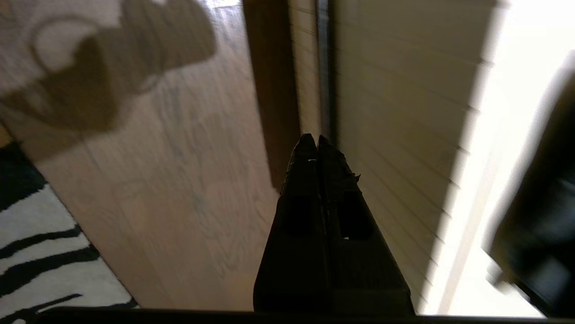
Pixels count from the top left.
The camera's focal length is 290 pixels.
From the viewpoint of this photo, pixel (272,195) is 66.4 cm away.
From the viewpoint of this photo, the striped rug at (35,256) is 55.9 cm away.
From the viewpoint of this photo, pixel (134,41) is 43.9 cm away.
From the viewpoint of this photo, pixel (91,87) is 45.2 cm away.
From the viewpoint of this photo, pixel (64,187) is 51.4 cm away.
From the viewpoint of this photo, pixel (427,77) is 14.8 cm away.
